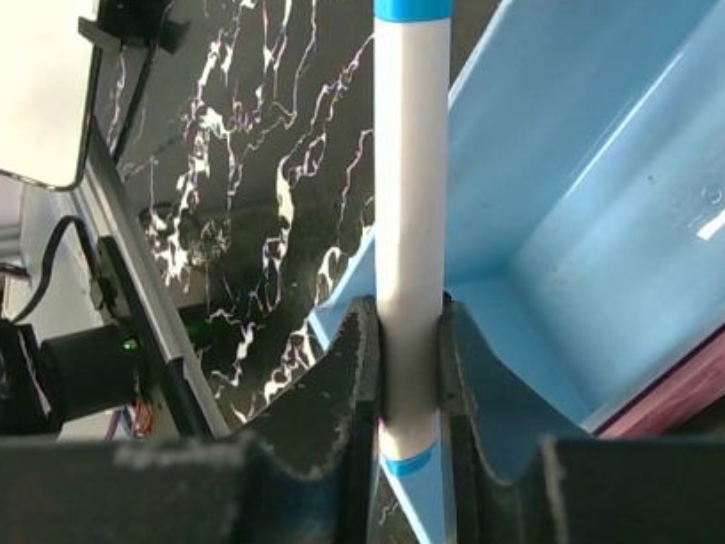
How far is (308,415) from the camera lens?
88mm

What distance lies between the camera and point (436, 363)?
0.438ft

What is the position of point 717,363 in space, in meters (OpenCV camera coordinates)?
(0.063, 0.016, 0.119)

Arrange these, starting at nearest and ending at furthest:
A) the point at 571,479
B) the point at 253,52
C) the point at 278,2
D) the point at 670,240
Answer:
the point at 571,479 < the point at 670,240 < the point at 278,2 < the point at 253,52

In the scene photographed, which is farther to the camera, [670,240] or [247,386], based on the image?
[247,386]

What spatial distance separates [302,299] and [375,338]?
241 mm

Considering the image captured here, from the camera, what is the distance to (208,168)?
0.419m

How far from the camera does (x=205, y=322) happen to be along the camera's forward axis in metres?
0.463

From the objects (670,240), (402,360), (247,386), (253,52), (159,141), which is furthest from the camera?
(159,141)

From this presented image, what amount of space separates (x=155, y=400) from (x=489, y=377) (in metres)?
0.468

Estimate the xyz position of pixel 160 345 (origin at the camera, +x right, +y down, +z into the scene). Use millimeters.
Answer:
(-146, 53, 525)

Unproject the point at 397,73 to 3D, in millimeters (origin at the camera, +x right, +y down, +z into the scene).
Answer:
(5, -31, 108)

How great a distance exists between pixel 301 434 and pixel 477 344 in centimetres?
4.2

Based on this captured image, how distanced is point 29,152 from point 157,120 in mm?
153

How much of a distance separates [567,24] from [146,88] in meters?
0.387

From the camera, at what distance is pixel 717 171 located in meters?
0.171

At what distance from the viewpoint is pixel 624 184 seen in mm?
192

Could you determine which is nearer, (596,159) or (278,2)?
(596,159)

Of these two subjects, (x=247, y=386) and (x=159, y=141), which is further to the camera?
(x=159, y=141)

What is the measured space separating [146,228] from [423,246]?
1.419 ft

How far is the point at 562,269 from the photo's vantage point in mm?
216

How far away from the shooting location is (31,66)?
1.617ft

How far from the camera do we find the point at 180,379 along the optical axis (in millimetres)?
514
